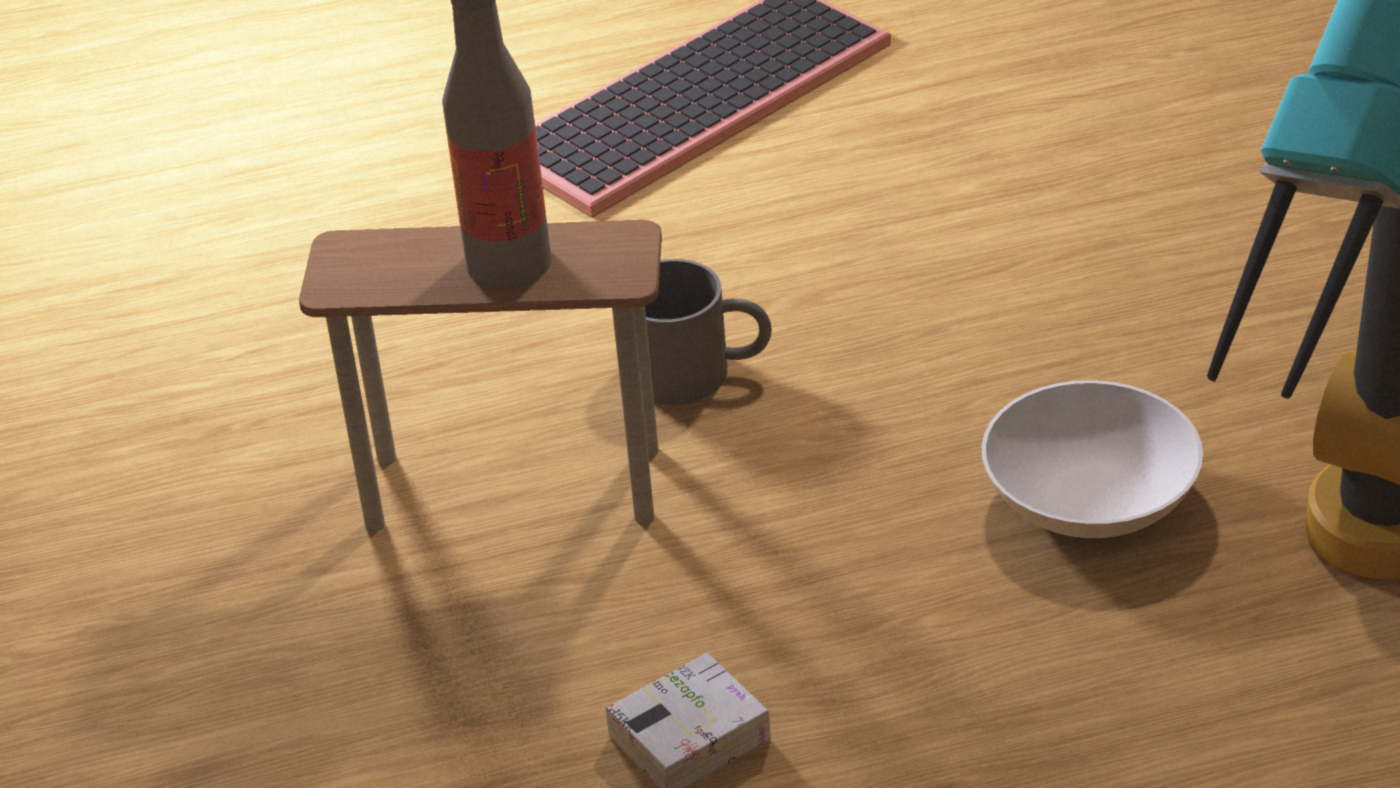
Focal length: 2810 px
distance from the bowl at (1092, 457) to the keyboard at (696, 97): 2 feet.
true distance the mug at (694, 333) to the surface at (1110, 406): 1 foot.
the mug at (694, 333) depth estimate: 7 feet.
